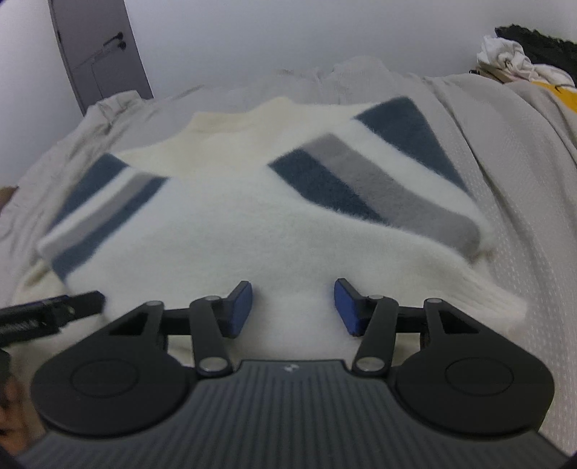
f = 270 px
Operator: How far is pixel column 89, row 85 from pixel column 386, row 246, in cm? Reply in plain English.
Robot: Taking depth into account, pixel column 89, row 85 and pixel column 386, row 246 are 206.5 cm apart.
Operator: How far is pixel column 256, row 64 from pixel column 189, row 43, in cm? Reply in plain English.
Robot: Taking depth into account, pixel column 256, row 64 and pixel column 189, row 43 are 35.3 cm apart.
Operator: How far is pixel column 344, row 19 from pixel column 353, row 154, in cm? Reply in plain English.
Robot: Taking depth into account, pixel column 344, row 19 and pixel column 353, row 154 are 87.3 cm apart.
Operator: What's the range from the camera to pixel column 189, row 43, in cm? Reply in plain English.
Robot: The distance from the camera to pixel column 189, row 43 is 94.9 cm.
Operator: Pixel column 344, row 19 — depth, in cm? Reply in plain English.
Robot: The distance between the camera and pixel column 344, row 19 comes out to 74.1 cm.
